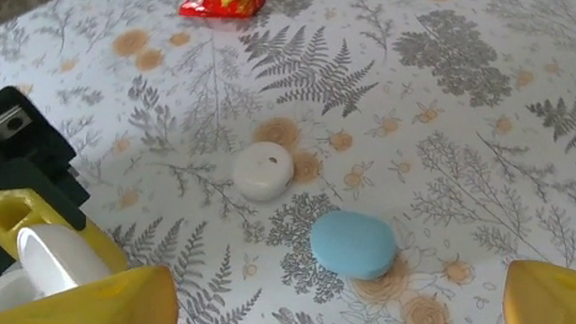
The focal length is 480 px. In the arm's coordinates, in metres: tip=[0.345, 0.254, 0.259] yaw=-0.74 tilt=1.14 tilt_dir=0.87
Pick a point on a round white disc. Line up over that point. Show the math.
Round white disc: pixel (264, 169)
Going straight down, the gripper lands: below the image
Offset right in the image ≈ -0.075 m
Offset up in the image ≈ 0.171 m
Image right, in the arm's axes = (cos(yaw), sin(yaw)) = (cos(-0.74), sin(-0.74)) = (0.738, -0.674)
Image up, in the arm's axes = (-sin(yaw), cos(yaw)) = (0.674, 0.738)
Move = offset right × image right + offset up × image up = -0.075 × (0.738, -0.674) + 0.171 × (0.674, 0.738) = (0.060, 0.177) m
New position = tip + move = (0.345, 0.254) + (0.060, 0.177) = (0.405, 0.431) m
Length of the move = √(0.060² + 0.177²) = 0.187 m
Lined up already (within 0.02 m)? 0.187 ≥ 0.02, so no
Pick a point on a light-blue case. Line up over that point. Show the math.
Light-blue case: pixel (353, 243)
Going straight down, the gripper lands: below the image
Offset right in the image ≈ -0.009 m
Offset up in the image ≈ 0.106 m
Image right, in the arm's axes = (cos(yaw), sin(yaw)) = (cos(-0.74), sin(-0.74)) = (0.738, -0.674)
Image up, in the arm's axes = (-sin(yaw), cos(yaw)) = (0.674, 0.738)
Move = offset right × image right + offset up × image up = -0.009 × (0.738, -0.674) + 0.106 × (0.674, 0.738) = (0.065, 0.084) m
New position = tip + move = (0.345, 0.254) + (0.065, 0.084) = (0.410, 0.338) m
Length of the move = √(0.065² + 0.084²) = 0.106 m
Lined up already (within 0.02 m)? 0.106 ≥ 0.02, so no
